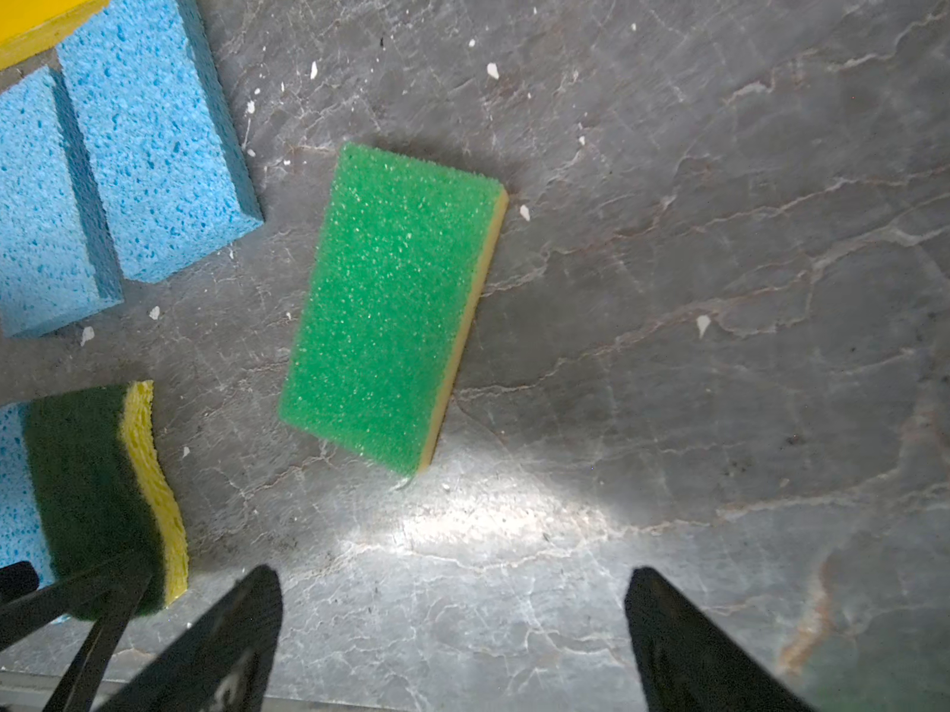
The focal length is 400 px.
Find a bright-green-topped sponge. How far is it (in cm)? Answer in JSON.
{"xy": [411, 228], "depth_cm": 15.6}
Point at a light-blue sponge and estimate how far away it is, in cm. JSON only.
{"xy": [169, 169], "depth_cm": 18.9}
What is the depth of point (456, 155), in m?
0.170
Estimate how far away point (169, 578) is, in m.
0.204
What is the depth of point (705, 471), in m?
0.152
